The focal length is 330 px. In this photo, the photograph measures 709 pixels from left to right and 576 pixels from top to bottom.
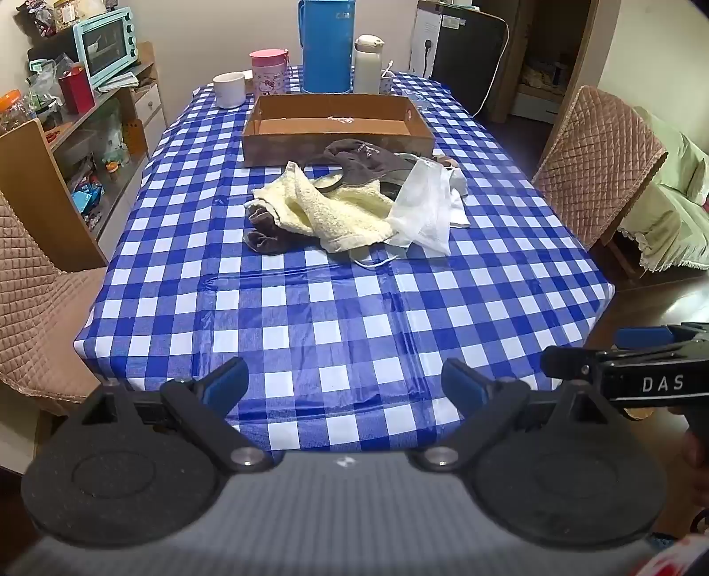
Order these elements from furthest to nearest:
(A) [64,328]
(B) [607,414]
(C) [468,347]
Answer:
(A) [64,328]
(C) [468,347]
(B) [607,414]

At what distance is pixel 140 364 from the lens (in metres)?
0.31

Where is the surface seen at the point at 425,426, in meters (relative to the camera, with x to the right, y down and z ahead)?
(0.078, 0.142, 0.293)

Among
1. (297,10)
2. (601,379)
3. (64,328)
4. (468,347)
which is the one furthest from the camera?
(297,10)

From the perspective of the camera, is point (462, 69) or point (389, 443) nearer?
point (389, 443)

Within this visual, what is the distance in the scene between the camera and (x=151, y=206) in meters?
0.47

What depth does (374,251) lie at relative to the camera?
0.43m

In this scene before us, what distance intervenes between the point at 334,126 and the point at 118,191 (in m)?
0.89

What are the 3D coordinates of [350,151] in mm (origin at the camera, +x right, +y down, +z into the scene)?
(9, -202, 489)

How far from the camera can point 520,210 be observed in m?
0.53

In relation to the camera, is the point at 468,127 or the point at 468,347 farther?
the point at 468,127

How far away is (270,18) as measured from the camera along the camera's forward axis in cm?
108.0

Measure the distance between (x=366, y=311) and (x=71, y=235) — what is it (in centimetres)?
96.0

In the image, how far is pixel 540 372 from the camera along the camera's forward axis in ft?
1.09

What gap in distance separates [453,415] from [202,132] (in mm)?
724

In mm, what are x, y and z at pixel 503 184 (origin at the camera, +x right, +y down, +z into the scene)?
(311, -190, 576)

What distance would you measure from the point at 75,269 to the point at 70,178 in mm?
363

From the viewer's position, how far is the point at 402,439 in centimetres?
28.6

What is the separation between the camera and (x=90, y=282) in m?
0.75

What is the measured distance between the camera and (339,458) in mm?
58

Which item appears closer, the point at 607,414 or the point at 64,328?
the point at 607,414

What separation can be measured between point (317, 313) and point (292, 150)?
0.31 meters

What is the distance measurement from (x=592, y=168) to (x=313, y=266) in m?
1.07
